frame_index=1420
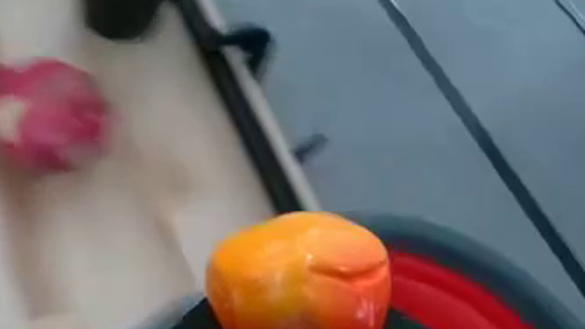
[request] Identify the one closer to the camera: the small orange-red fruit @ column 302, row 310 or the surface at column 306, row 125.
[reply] small orange-red fruit @ column 302, row 310
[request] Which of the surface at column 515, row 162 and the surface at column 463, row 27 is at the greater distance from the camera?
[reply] surface at column 463, row 27
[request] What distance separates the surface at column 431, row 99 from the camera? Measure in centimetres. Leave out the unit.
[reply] 207
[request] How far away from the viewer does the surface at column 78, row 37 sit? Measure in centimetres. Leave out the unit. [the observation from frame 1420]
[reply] 55
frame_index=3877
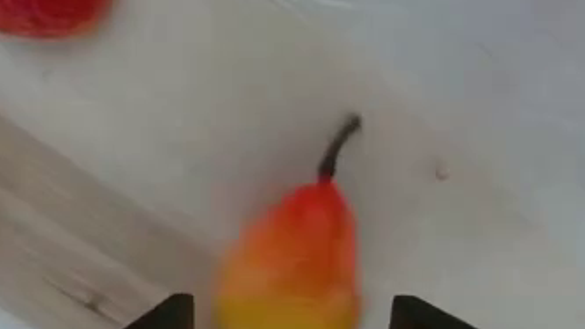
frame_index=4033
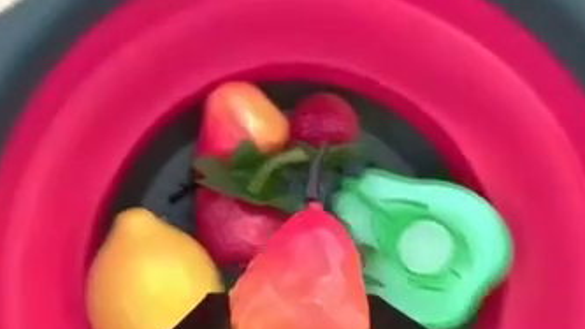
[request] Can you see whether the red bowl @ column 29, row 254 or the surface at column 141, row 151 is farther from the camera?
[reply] surface at column 141, row 151
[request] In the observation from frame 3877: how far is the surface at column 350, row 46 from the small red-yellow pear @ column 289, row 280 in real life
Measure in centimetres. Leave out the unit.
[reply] 5
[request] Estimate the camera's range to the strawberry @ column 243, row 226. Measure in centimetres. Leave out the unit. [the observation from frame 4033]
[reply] 18
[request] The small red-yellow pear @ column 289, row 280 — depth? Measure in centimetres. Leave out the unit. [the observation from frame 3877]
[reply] 11
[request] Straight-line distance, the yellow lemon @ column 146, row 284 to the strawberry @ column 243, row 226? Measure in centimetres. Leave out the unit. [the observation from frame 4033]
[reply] 4
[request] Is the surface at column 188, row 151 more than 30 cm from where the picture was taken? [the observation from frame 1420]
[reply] yes
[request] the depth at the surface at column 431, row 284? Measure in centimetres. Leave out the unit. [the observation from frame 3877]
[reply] 13
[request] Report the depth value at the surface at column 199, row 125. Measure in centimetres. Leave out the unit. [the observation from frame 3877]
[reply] 12
